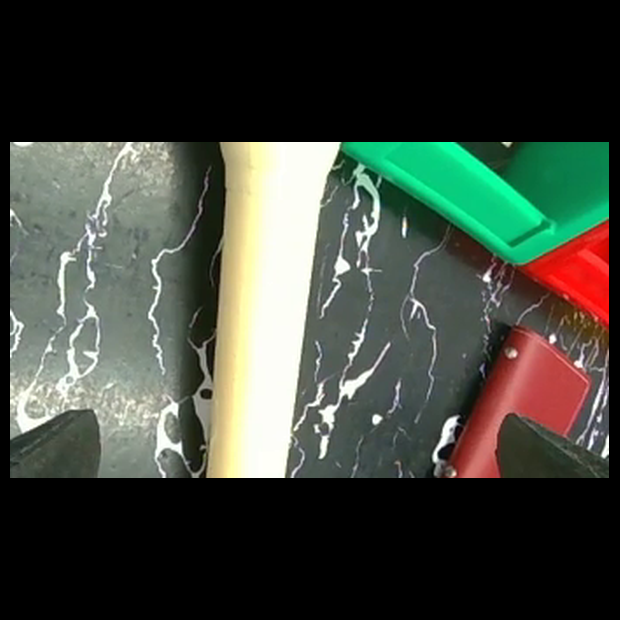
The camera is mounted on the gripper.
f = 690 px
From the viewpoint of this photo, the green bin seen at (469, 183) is 27.9 cm away.
